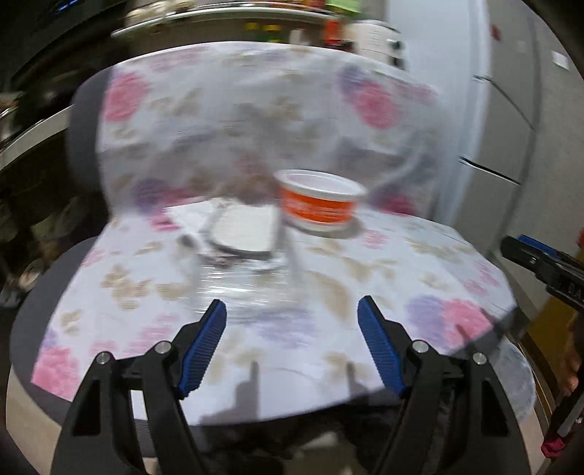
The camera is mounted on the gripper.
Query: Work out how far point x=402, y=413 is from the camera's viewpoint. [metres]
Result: Close to 0.046 metres.
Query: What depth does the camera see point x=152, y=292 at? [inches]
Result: About 9.3 inches from the camera.
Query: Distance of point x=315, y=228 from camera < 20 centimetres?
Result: Nope
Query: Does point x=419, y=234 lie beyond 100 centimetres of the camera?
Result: Nope
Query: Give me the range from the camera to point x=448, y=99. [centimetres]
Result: About 44.9 centimetres from the camera.
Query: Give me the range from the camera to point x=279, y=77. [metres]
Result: I'd say 0.313 metres.
